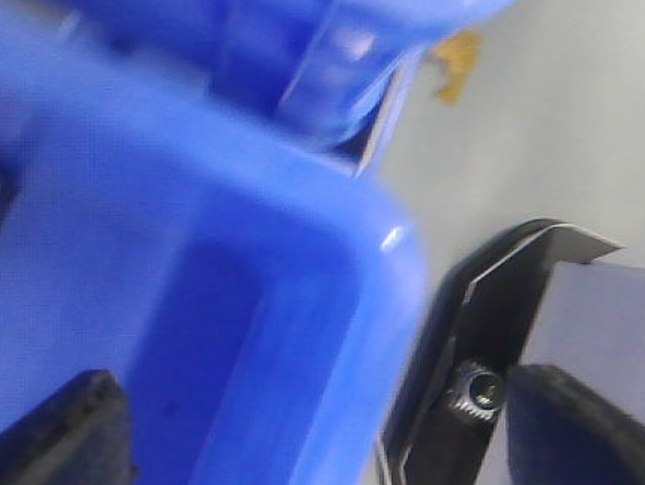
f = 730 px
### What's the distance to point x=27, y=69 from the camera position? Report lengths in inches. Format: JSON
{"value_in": 6.3}

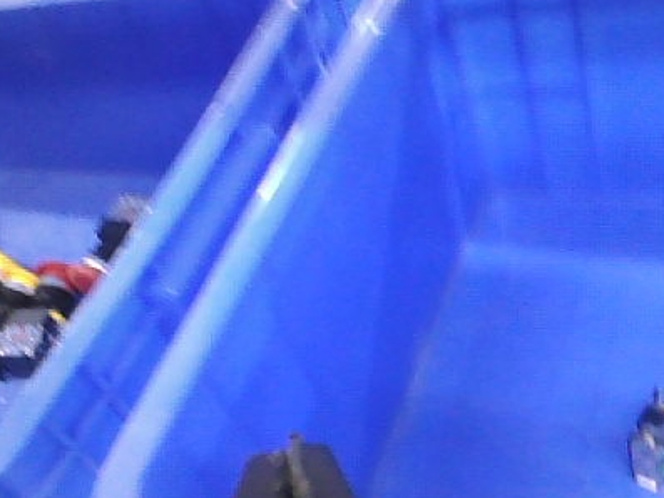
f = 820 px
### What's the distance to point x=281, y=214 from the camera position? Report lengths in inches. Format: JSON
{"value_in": 12.6}

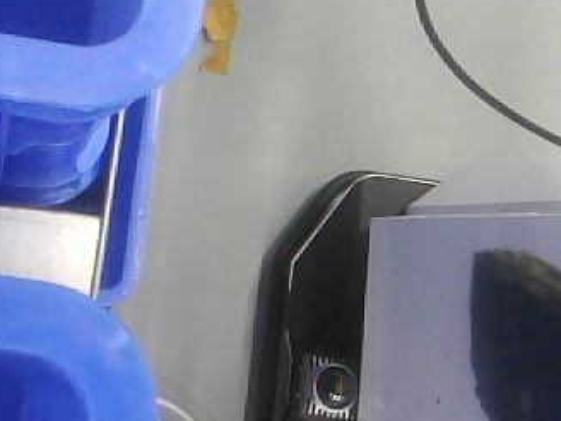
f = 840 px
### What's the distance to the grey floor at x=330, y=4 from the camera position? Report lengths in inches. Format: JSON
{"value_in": 47.8}

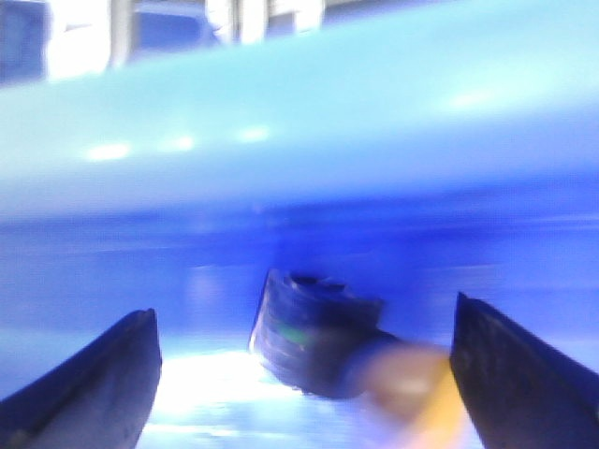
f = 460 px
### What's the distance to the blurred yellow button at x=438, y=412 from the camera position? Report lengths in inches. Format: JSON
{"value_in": 5.9}

